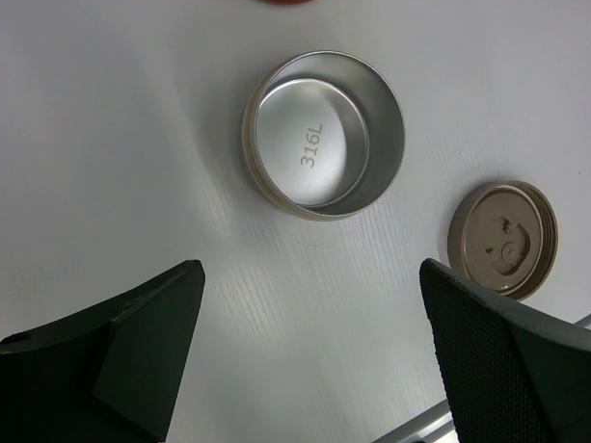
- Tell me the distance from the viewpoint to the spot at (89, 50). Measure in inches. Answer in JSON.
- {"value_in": 9.8}
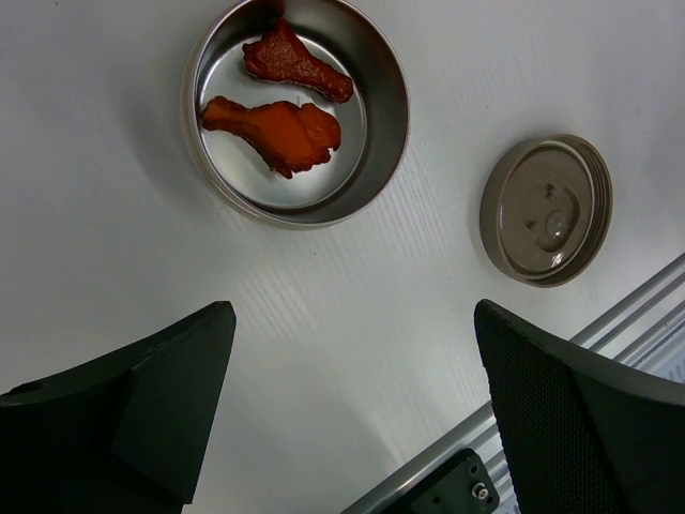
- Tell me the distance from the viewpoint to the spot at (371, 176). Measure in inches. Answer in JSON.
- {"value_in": 9.6}
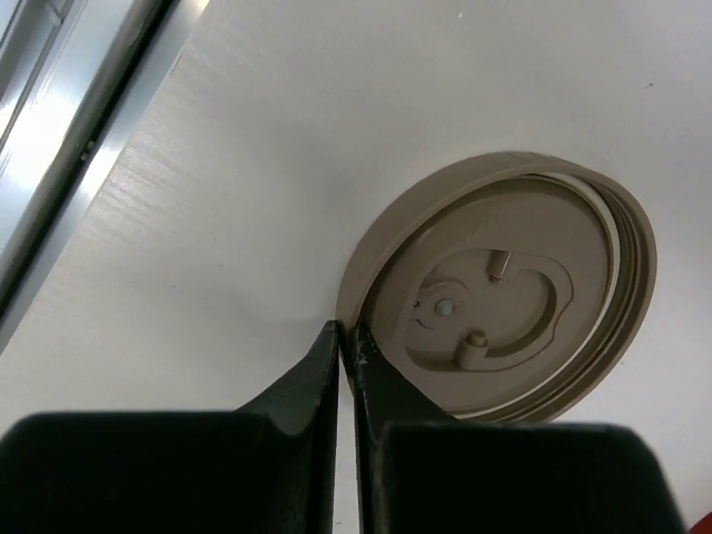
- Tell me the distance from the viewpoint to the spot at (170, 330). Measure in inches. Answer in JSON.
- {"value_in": 5.5}
